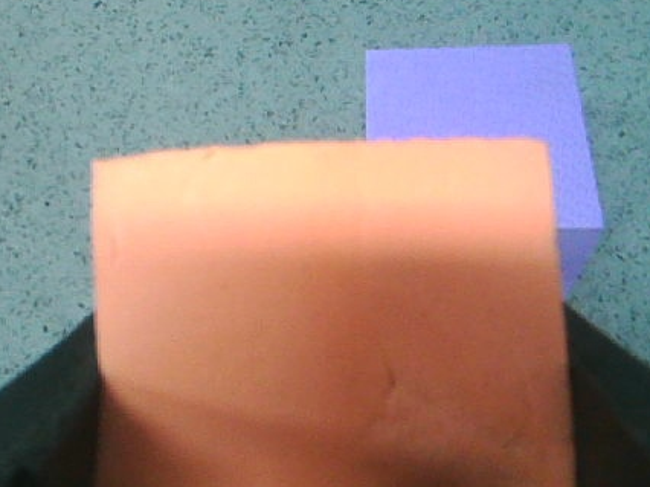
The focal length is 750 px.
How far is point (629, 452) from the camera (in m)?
0.075
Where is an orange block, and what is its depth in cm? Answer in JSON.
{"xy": [331, 318], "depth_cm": 8.8}
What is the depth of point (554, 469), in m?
0.087
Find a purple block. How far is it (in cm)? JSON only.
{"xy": [463, 90], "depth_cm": 21.6}
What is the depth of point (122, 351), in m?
0.089
